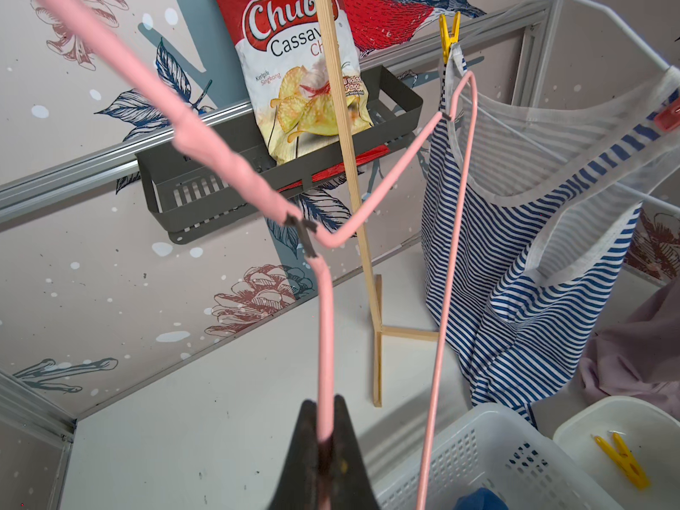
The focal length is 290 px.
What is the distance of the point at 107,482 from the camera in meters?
0.463

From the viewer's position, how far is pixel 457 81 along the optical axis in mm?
395

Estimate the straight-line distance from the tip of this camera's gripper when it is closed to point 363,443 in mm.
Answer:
435

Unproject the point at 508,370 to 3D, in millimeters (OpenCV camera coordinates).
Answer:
(252, 163, 462)

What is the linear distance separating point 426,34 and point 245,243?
516 mm

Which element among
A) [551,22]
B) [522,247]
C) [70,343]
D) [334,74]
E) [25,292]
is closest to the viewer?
[334,74]

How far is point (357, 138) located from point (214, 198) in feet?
0.662

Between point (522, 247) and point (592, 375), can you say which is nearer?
point (522, 247)

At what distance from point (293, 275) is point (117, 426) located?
17.67 inches

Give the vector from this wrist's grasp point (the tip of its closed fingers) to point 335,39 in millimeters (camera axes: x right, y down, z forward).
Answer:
(2, -250, 186)

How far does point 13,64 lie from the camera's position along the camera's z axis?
0.310 metres

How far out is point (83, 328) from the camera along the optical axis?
1.653ft

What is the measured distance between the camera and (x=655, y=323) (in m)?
0.439

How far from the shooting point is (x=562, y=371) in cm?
41.2

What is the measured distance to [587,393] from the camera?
0.462 metres

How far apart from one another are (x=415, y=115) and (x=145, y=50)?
0.387 meters

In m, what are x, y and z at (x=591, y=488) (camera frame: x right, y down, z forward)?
(0.252, 0.221, 0.319)

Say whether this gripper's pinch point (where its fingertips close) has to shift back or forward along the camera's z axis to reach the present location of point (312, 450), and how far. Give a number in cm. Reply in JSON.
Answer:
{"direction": "back", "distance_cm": 2.4}

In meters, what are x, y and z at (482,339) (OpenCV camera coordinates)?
(0.233, 0.132, 0.503)

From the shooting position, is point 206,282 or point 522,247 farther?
point 206,282

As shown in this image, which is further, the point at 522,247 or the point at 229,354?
the point at 229,354

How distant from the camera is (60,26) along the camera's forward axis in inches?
12.48

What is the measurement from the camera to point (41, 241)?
0.409 m

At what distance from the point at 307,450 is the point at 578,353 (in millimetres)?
430

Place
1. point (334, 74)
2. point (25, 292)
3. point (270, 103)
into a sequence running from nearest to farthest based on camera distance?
point (334, 74) < point (270, 103) < point (25, 292)

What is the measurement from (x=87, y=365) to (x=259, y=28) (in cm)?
65.9

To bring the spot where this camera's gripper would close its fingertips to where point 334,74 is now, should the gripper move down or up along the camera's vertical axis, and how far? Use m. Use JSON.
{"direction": "up", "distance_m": 0.227}
